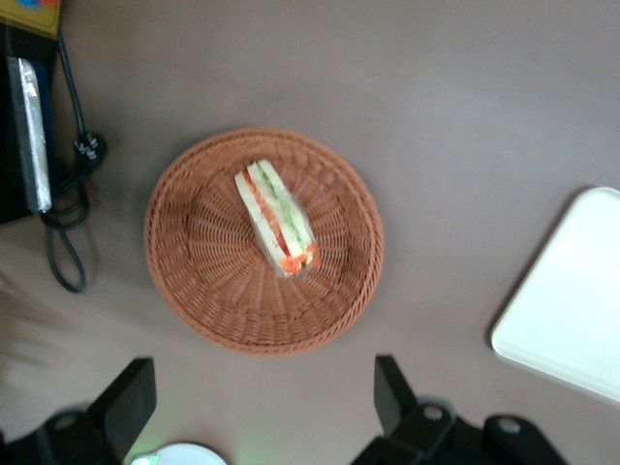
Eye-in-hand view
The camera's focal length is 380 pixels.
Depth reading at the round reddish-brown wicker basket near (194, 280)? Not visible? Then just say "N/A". About 51.1 cm
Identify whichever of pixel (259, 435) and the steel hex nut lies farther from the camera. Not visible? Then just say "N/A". N/A
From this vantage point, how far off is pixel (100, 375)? About 58.4 cm
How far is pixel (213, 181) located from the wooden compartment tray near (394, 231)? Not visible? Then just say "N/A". N/A
